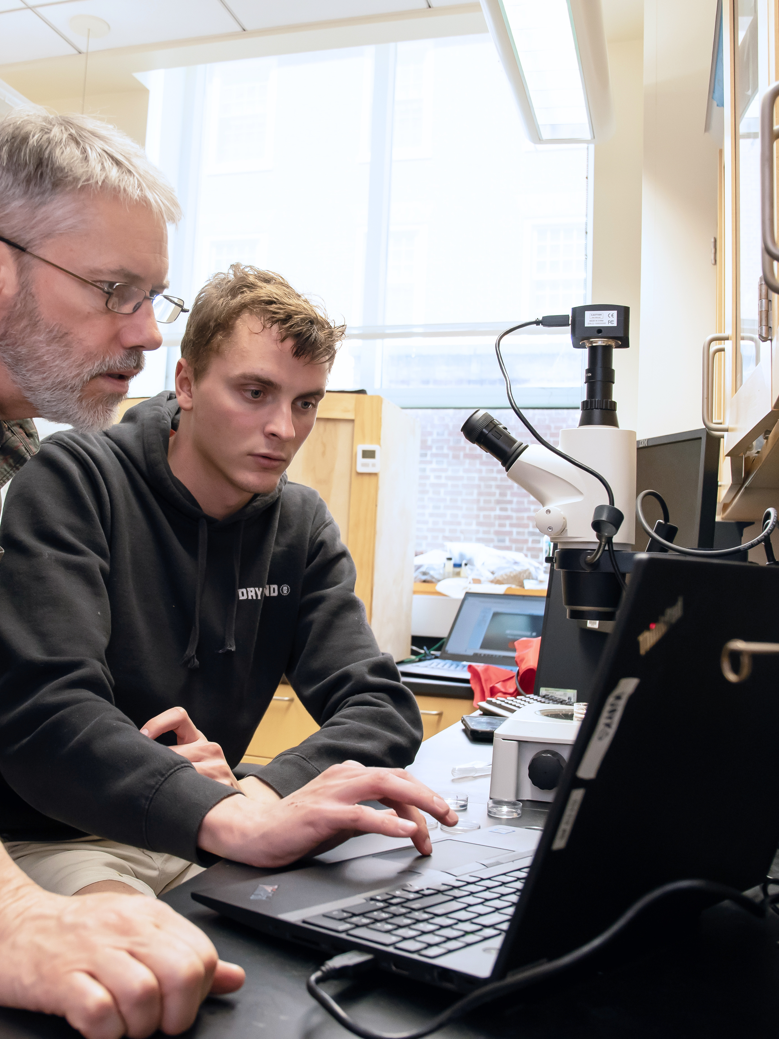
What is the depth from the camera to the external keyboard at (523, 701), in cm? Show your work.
Edge pixels: (478, 709), (573, 703)
Actual size across the view ≈ 17.4 cm
Size in pixels = sqrt((573 - 478)^2 + (709 - 703)^2) = 95 px
Focal length ≈ 940 px
Depth = focal length * actual size / size in pixels = 940 * 17.4 / 95 = 172.2 cm
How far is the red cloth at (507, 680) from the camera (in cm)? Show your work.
Edge pixels: (468, 670), (539, 653)
Actual size across the view ≈ 16.4 cm
Size in pixels = sqrt((539 - 468)^2 + (670 - 653)^2) = 73 px
Depth = focal length * actual size / size in pixels = 940 * 16.4 / 73 = 211.2 cm
